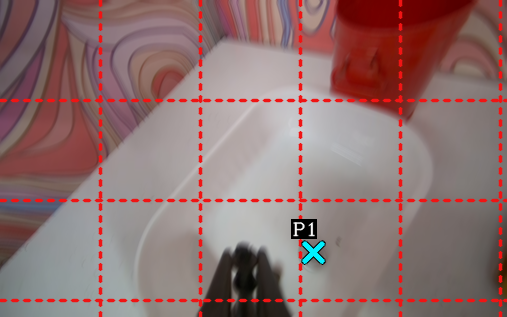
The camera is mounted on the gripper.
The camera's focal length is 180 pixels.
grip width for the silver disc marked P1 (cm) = 3
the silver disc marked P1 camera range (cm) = 17
